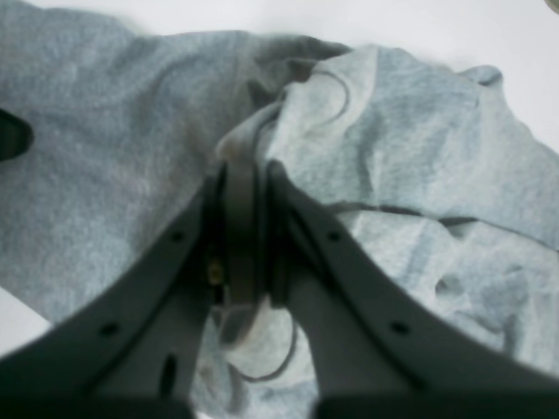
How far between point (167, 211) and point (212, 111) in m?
0.076

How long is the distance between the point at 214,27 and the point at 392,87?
142mm

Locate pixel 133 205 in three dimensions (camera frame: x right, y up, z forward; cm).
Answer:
(-9.8, 0.3, 22.9)

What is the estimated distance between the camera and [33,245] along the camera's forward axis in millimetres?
213

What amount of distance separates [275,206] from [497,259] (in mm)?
231

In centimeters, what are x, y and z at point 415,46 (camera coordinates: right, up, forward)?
(11.9, 14.4, 31.3)

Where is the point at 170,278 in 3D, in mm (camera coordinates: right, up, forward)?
(-22, -14, 70)

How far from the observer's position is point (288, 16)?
28.0cm

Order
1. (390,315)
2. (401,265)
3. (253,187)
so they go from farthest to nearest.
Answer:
(401,265) → (253,187) → (390,315)

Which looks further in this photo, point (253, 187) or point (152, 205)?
point (152, 205)

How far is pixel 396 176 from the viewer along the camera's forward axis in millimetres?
220

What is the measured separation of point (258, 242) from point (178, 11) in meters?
0.234

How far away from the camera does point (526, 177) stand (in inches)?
10.79

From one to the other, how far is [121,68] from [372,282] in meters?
0.230

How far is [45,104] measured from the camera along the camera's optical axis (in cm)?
21.4

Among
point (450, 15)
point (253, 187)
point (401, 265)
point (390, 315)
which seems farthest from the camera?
point (450, 15)

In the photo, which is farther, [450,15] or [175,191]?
[450,15]

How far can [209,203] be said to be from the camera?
96 millimetres

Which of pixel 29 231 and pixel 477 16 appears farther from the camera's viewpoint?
pixel 477 16

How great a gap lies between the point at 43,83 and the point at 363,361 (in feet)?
0.811

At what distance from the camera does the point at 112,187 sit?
224mm

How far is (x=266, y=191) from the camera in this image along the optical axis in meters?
0.101

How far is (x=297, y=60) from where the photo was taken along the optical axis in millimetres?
268
